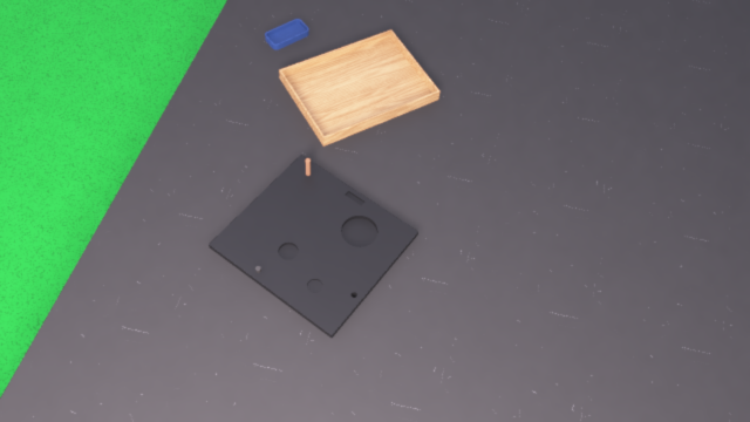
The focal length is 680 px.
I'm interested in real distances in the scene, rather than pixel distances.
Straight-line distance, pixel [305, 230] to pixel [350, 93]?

~26.1 cm

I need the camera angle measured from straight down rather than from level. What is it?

~32 deg

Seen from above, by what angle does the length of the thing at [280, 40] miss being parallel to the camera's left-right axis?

~37 deg

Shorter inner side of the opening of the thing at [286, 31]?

~3.0 cm

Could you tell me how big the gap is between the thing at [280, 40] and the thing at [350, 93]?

~5.7 cm

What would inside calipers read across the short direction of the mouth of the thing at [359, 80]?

~14.5 cm

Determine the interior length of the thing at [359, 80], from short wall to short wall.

~19.7 cm

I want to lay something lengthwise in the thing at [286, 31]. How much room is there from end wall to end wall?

~6.4 cm

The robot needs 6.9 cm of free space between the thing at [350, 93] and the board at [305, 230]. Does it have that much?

no

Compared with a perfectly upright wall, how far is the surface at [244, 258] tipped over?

~90 deg

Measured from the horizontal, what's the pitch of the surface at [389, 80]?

~0 deg

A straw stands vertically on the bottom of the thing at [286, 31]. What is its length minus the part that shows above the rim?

~0.8 cm

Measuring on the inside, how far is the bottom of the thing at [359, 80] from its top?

~1.6 cm

